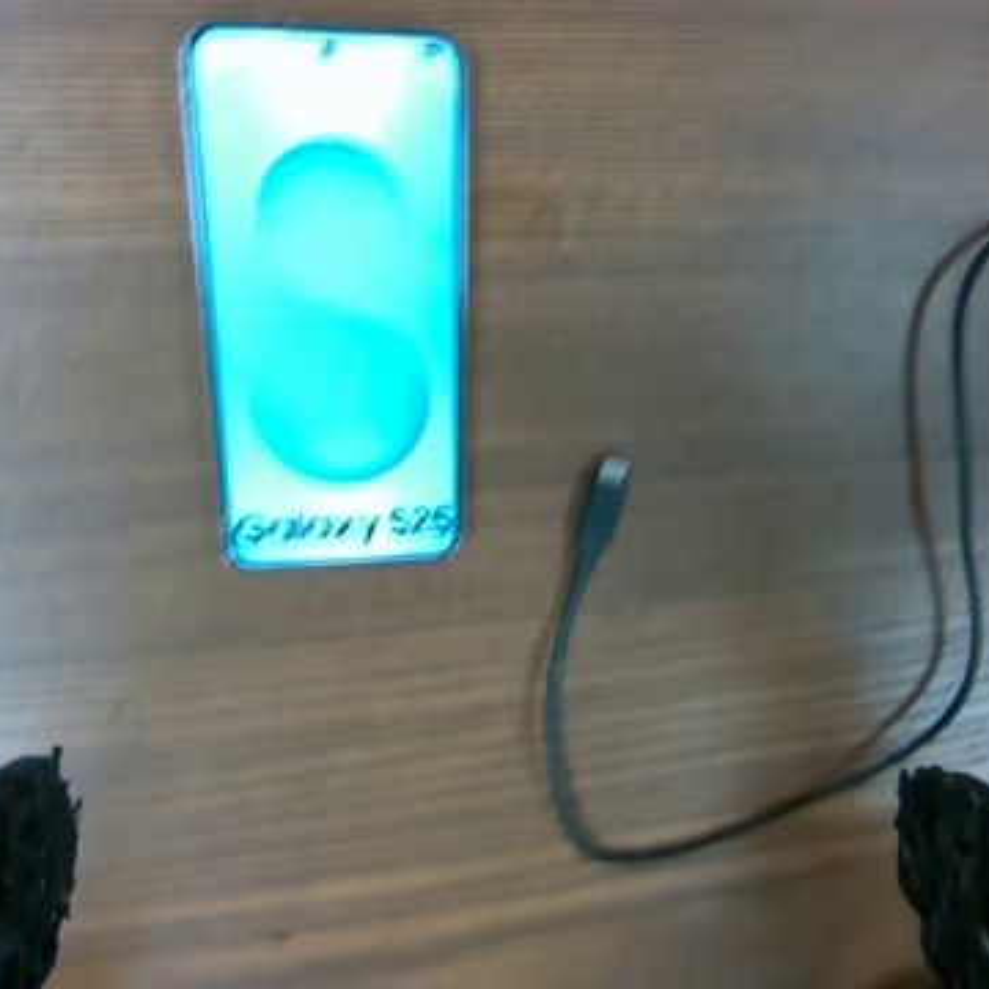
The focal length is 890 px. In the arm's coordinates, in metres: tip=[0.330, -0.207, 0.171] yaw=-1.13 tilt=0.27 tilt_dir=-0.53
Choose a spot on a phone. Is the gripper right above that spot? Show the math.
Phone: pixel (322, 108)
Going straight down, the gripper lands at: (369, 434)
Error right in the picture: about -0.009 m
Error up in the picture: about 0.087 m
Picture right, in the arm's axes = (cos(yaw), sin(yaw)) = (cos(-1.13), sin(-1.13)) = (0.427, -0.904)
Picture up, in the arm's axes = (-sin(yaw), cos(yaw)) = (0.904, 0.427)
Move = error right * picture right + error up * picture up = -0.009 * (0.427, -0.904) + 0.087 * (0.904, 0.427) = (0.075, 0.045) m
Goal = tip + move = (0.330, -0.207) + (0.075, 0.045) = (0.405, -0.162) m
Distance to move = sqrt(0.075^2 + 0.045^2) = 0.087 m
Lined up (within 0.02 m)? 0.087 >= 0.02, so no
